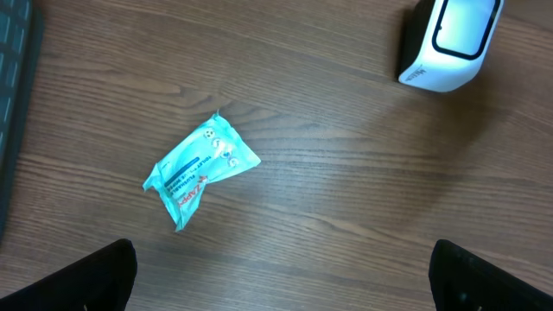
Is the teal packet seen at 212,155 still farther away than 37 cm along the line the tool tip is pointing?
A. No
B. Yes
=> A
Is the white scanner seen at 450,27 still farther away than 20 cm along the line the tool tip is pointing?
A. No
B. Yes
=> B
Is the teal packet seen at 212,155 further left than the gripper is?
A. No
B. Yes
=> B
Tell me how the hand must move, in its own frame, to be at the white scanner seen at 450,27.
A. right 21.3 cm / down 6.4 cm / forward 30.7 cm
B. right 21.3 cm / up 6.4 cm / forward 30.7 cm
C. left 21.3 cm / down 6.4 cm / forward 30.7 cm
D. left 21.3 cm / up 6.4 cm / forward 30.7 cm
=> B
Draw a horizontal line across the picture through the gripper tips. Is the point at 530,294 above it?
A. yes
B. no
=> B
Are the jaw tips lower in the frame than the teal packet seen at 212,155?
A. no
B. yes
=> B
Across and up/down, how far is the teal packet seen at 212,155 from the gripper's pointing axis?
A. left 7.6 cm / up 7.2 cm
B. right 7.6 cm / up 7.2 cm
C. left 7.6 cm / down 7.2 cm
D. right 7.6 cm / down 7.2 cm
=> C
